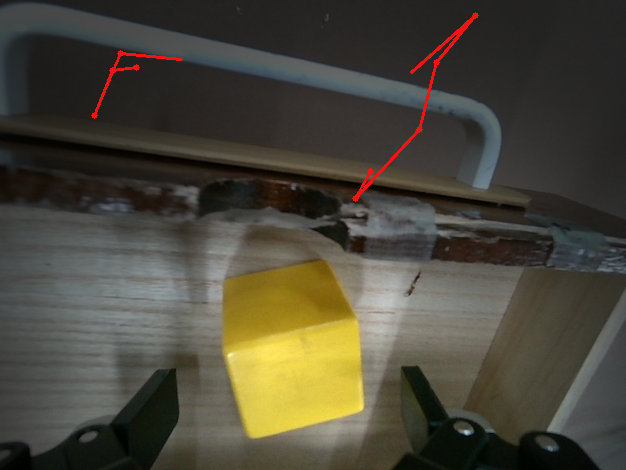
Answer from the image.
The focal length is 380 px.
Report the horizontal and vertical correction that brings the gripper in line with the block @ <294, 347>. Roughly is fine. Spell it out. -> Right three millimetres, then up twenty-four millimetres
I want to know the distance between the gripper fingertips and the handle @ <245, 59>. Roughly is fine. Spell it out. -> One hundred twenty-four millimetres
